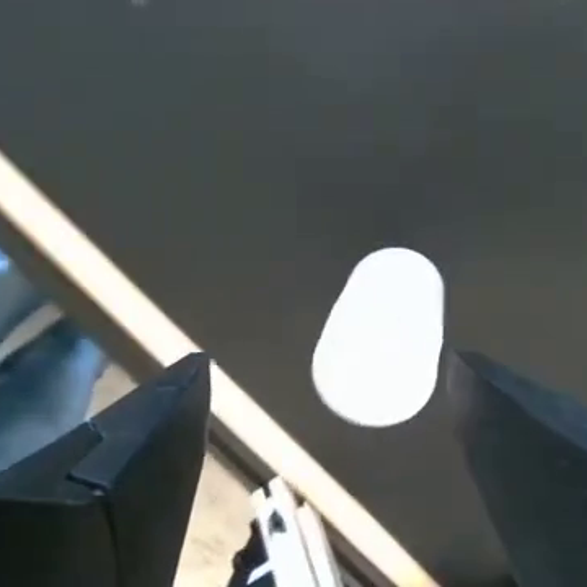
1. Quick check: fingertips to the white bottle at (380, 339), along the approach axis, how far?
0.025 m.
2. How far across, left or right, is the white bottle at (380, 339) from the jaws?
Right 0.012 m.
